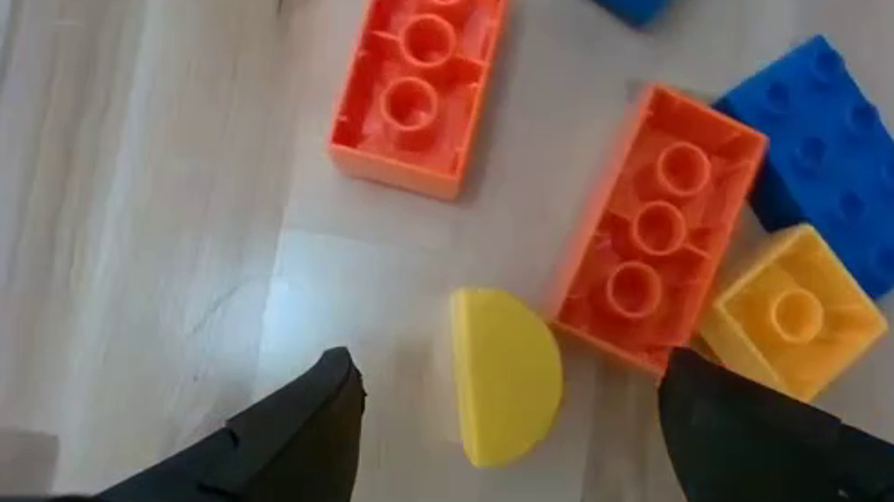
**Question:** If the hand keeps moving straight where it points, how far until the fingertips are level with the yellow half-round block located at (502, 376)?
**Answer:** 1.3 centimetres

